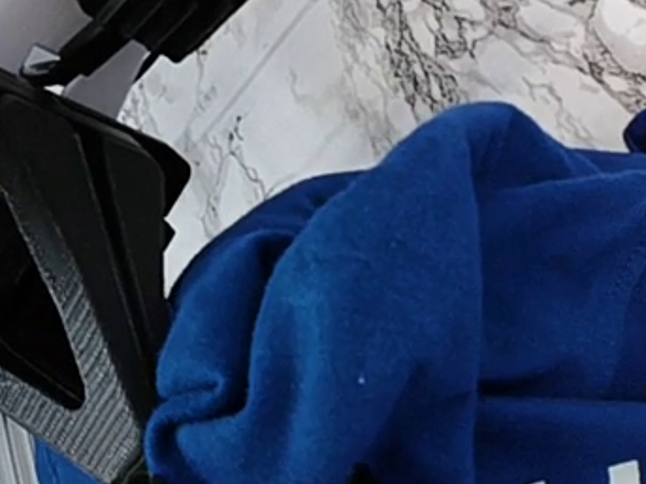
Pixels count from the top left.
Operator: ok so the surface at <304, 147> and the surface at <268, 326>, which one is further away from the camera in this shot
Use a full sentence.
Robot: Of the surface at <304, 147> and the surface at <268, 326>, the one sitting further away is the surface at <304, 147>.
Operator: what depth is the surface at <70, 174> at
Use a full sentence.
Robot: The surface at <70, 174> sits 125 mm from the camera.
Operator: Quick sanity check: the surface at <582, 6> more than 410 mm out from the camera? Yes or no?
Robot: no
